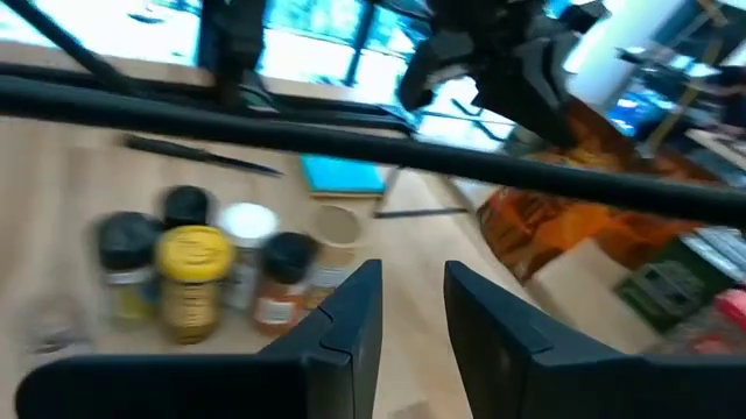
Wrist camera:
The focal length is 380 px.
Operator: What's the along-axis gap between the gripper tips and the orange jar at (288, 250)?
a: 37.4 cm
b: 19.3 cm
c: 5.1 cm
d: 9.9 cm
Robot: b: 19.3 cm
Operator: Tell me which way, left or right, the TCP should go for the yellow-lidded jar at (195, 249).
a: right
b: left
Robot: b: left
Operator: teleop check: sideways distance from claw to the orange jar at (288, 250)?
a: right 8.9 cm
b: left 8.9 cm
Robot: b: left 8.9 cm
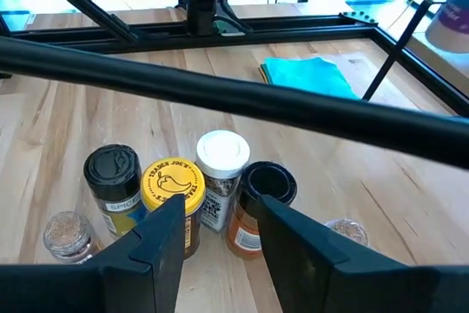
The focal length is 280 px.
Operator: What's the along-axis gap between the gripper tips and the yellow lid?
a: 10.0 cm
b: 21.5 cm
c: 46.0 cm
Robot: a: 10.0 cm
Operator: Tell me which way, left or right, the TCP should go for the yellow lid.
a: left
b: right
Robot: a: left
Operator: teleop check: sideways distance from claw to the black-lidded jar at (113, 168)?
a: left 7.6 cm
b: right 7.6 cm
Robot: a: left 7.6 cm
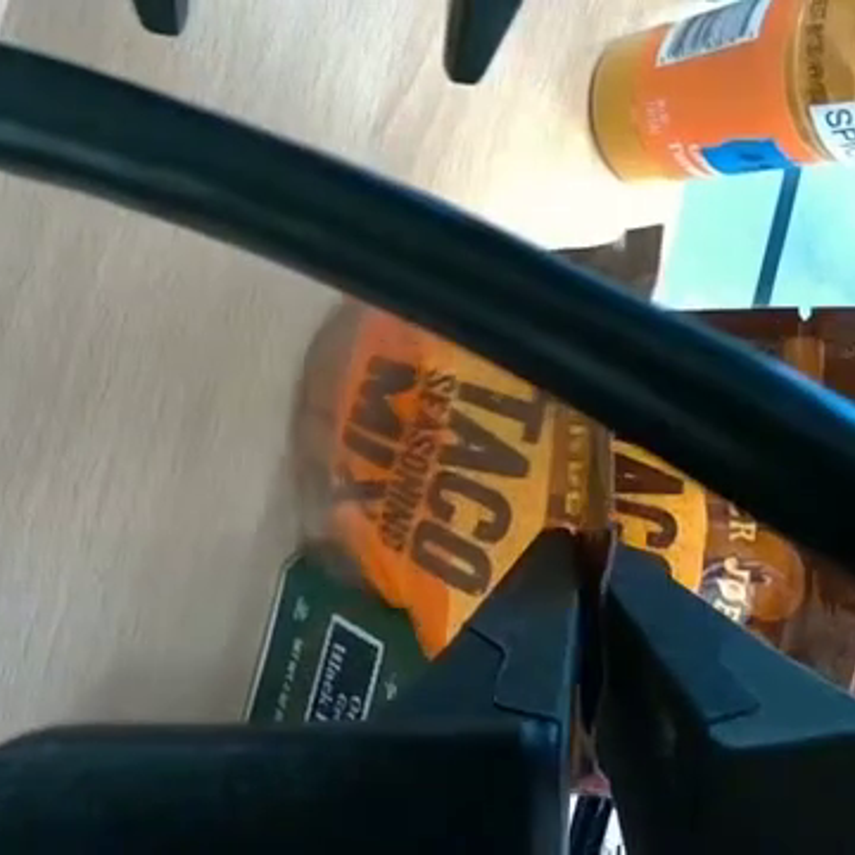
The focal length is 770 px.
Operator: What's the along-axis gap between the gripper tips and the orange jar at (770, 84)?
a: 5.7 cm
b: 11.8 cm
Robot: b: 11.8 cm
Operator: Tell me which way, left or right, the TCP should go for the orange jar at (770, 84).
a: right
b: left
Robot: a: right
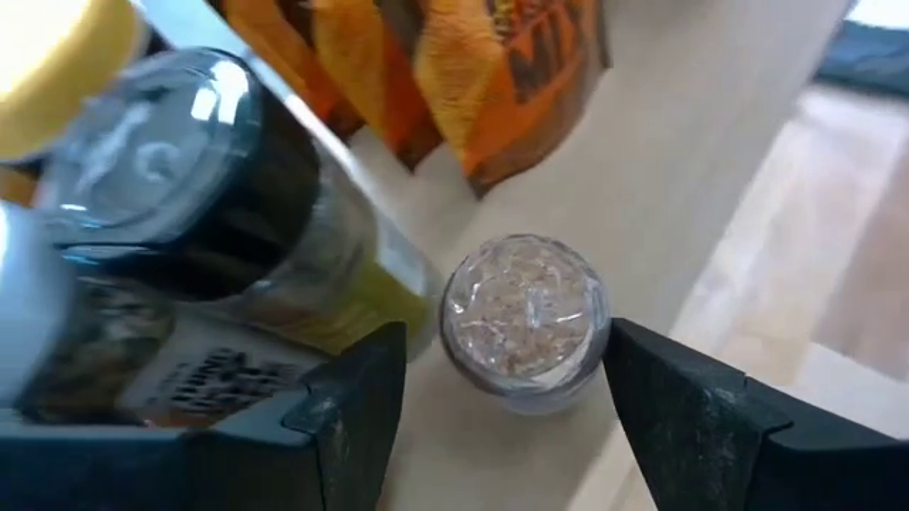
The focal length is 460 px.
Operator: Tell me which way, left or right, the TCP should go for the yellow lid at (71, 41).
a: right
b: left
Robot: b: left
